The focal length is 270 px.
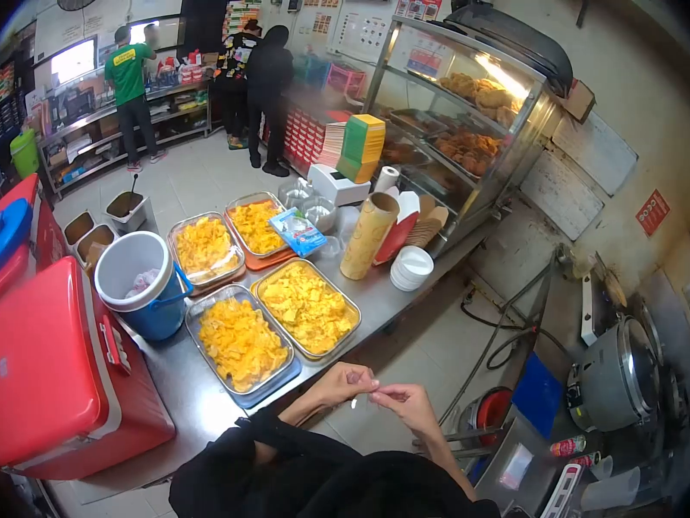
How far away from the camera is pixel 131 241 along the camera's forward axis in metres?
0.519

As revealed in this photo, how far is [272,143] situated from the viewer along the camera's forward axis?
7.618 feet

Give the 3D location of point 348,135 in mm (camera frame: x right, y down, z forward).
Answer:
(11, -447, 893)

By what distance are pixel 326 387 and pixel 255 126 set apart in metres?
2.436

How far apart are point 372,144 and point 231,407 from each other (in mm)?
940

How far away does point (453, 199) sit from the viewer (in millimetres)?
997

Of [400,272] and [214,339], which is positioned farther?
[400,272]

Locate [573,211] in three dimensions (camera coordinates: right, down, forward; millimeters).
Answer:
(1521, -325, 1269)

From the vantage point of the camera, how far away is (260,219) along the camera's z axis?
0.913m

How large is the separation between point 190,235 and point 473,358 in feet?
5.847

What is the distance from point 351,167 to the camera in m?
0.944

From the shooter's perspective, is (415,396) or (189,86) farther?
(189,86)

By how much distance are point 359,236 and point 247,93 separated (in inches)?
81.00

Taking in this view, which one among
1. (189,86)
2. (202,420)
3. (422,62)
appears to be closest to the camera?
(202,420)

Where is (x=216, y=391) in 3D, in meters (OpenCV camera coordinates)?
(-0.321, 0.328, 0.548)

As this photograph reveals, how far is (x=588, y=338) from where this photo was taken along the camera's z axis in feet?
3.059

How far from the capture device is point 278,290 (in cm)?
75.5

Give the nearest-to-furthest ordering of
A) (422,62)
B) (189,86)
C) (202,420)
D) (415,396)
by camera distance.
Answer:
(415,396) → (202,420) → (422,62) → (189,86)

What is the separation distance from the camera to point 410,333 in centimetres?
164.4

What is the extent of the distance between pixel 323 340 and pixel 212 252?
45.0 centimetres

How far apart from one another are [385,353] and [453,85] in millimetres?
1485

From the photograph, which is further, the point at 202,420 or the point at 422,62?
the point at 422,62

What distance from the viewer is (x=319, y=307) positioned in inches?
29.63
